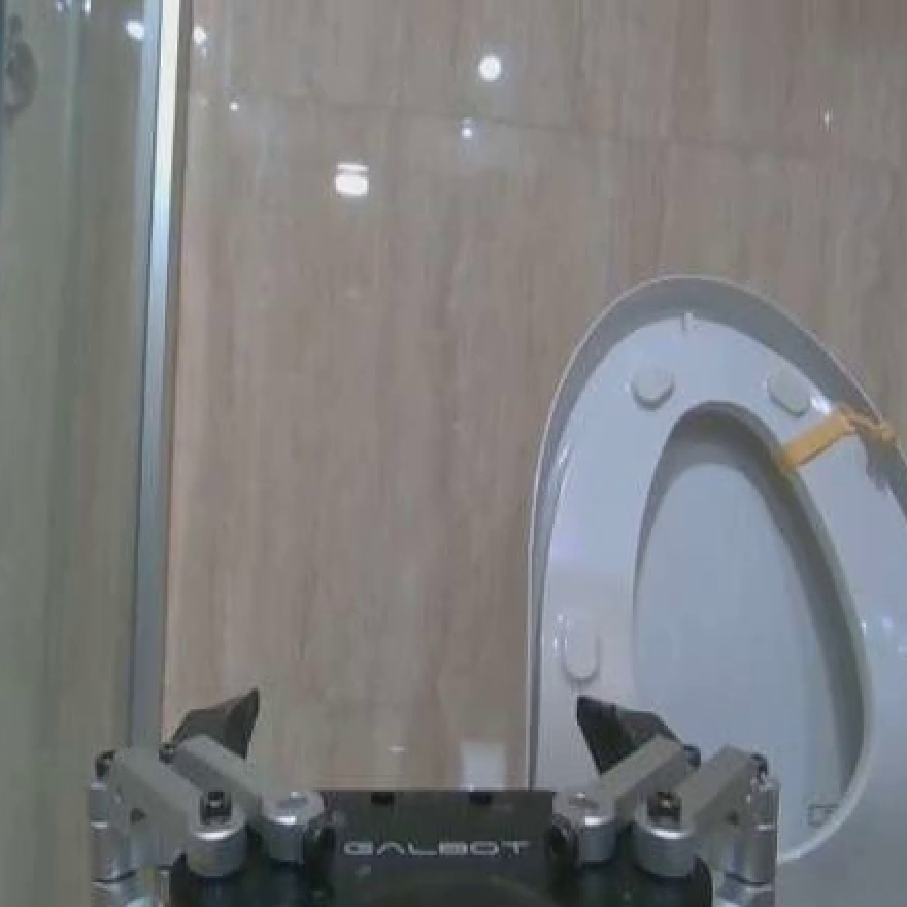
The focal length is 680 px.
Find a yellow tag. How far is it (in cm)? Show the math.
Location: (844, 423)
Endpoints: (784, 445), (880, 420)
Size in pixels = √((880 - 784)² + (445 - 420)²) = 99 px
True size ≈ 9.0 cm
Depth = focal length × true size / size in pixels = 680 × 9.0 / 99 = 61.8 cm
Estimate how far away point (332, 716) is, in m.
0.832
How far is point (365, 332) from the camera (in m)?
0.867
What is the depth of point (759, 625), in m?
0.624
